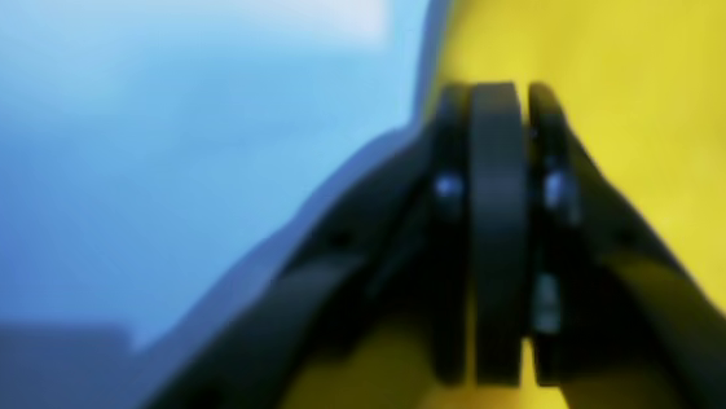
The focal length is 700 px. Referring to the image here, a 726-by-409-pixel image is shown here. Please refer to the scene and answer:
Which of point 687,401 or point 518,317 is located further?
point 518,317

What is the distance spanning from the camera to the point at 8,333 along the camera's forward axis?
0.125 meters

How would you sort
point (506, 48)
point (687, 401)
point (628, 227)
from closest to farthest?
point (687, 401)
point (628, 227)
point (506, 48)

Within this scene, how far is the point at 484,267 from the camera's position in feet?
0.306

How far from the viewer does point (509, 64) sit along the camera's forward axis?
0.124 meters

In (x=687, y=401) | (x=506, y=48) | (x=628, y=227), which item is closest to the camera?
(x=687, y=401)

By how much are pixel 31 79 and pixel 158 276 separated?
0.125ft

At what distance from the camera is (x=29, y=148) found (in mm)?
125

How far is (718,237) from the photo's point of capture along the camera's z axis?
0.412 ft

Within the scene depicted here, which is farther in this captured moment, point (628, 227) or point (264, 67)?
point (264, 67)

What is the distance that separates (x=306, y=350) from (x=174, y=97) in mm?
68

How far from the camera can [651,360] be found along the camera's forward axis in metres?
0.067

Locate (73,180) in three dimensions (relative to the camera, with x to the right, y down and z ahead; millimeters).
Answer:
(-46, -4, 125)

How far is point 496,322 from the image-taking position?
96mm

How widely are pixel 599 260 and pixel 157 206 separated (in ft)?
0.252

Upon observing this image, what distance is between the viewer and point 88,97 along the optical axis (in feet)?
0.410

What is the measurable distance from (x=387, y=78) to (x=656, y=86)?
5.1 centimetres

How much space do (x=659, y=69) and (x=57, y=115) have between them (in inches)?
4.14

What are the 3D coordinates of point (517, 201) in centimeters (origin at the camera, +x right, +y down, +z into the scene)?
(2.1, 0.0, 9.2)

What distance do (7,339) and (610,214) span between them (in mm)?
97

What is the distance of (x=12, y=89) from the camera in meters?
0.125

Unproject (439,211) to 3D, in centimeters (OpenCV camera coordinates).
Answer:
(1.0, 0.1, 9.4)

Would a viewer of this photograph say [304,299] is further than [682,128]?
No
